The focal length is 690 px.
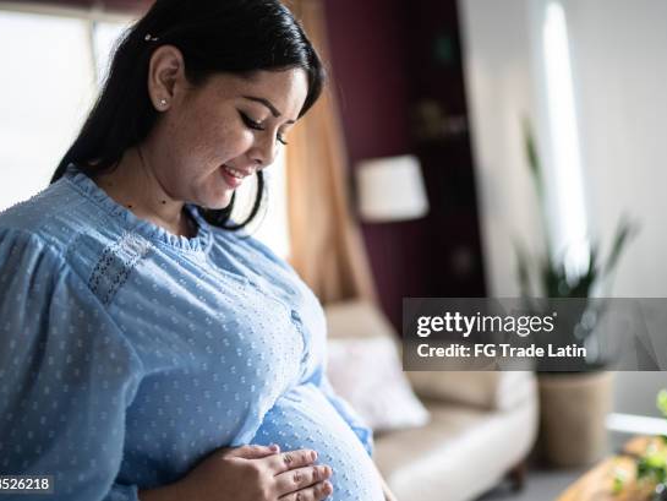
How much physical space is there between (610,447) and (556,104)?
1526 millimetres

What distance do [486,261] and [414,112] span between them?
88cm

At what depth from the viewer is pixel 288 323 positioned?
85 cm

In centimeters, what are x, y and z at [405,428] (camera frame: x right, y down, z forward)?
(24, 60, 231)

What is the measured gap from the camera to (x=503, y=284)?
3334mm

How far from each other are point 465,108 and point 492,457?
1.81 meters

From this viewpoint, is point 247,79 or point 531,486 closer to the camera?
point 247,79

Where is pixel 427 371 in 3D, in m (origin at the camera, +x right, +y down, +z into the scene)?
(0.36, 0.46, 2.64)

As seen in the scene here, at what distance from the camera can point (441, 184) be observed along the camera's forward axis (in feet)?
11.9

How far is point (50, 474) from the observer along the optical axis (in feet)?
2.18

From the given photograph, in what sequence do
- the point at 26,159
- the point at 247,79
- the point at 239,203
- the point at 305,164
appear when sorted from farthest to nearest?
the point at 305,164, the point at 26,159, the point at 239,203, the point at 247,79

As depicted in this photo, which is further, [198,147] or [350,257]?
[350,257]

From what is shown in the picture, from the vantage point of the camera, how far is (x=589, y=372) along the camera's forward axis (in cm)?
276

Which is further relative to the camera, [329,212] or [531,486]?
[329,212]

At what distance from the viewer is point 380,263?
140 inches

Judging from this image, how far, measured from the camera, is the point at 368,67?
11.4 ft

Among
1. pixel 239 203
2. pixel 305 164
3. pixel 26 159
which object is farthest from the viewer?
pixel 305 164

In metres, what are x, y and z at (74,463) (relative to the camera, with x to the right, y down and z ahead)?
(-0.25, 0.21, 0.67)

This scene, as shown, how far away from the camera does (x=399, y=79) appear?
12.0 feet

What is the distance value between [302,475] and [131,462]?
0.20 m

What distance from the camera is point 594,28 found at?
3009 mm

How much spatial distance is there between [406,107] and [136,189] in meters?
3.01

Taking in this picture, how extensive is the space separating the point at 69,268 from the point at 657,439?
6.28ft
